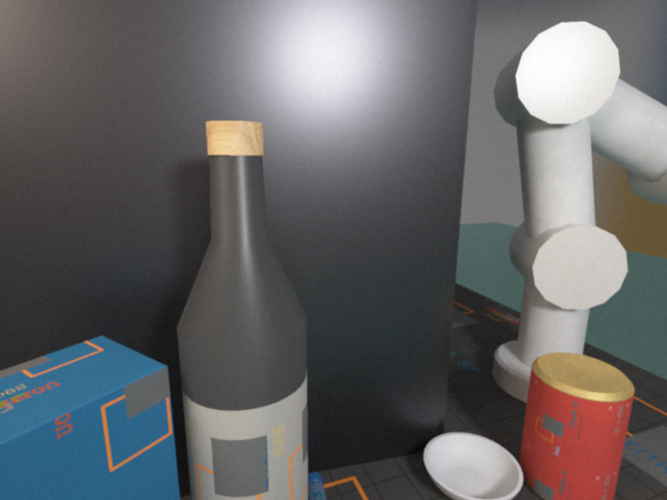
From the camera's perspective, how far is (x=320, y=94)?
0.986 feet

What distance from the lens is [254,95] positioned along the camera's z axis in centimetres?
29.0

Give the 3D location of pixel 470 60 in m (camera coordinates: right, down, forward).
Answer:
(0.111, -0.153, 0.326)

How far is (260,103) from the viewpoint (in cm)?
29.2

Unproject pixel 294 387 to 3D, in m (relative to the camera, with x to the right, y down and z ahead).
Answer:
(-0.023, 0.079, 0.235)

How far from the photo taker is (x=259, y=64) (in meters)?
0.286

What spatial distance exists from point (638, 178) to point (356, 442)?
45.9cm

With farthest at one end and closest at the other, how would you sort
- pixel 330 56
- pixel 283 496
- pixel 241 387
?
pixel 330 56
pixel 283 496
pixel 241 387

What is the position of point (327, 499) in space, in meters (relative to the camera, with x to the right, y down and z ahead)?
(-0.005, 0.212, 0.345)

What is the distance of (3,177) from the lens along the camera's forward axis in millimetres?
265

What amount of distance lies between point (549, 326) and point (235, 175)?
41.5cm

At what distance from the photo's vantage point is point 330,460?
37.5 centimetres

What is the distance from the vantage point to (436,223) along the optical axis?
0.347 meters

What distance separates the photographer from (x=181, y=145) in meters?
0.286

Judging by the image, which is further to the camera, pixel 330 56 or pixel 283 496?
pixel 330 56

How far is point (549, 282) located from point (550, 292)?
1.2cm

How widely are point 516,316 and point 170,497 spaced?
661 millimetres

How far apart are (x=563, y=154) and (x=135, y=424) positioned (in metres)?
0.447

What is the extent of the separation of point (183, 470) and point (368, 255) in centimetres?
23.8

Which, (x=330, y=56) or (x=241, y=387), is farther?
(x=330, y=56)

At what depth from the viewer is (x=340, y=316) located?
345mm

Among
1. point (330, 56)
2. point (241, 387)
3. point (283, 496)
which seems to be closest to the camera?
point (241, 387)
